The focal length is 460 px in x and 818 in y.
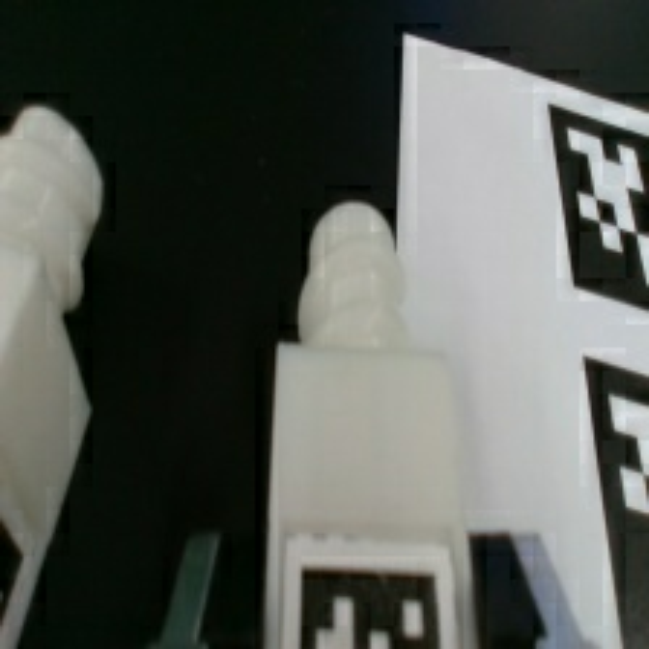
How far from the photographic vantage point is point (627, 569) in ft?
0.348

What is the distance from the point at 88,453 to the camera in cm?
10.0

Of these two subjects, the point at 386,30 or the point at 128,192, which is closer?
the point at 128,192

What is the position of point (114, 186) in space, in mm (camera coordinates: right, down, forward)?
(-59, -20, 126)

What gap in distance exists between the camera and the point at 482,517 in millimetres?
106

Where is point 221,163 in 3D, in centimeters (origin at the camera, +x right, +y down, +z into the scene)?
(-3.1, -2.6, 13.4)

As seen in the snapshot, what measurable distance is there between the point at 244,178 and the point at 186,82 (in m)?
0.030

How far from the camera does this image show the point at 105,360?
0.354 ft

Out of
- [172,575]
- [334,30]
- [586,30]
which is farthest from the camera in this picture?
[586,30]

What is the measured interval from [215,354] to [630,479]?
105mm

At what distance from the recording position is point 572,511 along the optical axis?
109mm

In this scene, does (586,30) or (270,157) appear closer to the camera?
(270,157)

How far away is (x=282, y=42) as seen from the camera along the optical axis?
158 mm

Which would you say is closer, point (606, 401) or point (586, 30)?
point (606, 401)

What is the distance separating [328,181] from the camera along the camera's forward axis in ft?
0.450

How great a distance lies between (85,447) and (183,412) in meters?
0.021

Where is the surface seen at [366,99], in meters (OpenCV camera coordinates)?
(0.012, -0.041, 0.152)

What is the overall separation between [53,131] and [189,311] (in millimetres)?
36

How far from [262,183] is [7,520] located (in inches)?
3.08

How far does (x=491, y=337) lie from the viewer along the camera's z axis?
0.125 meters

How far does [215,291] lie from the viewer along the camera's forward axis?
0.389 feet

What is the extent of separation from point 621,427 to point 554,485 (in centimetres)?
2.4

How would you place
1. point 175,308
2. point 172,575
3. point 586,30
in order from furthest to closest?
point 586,30 > point 175,308 > point 172,575
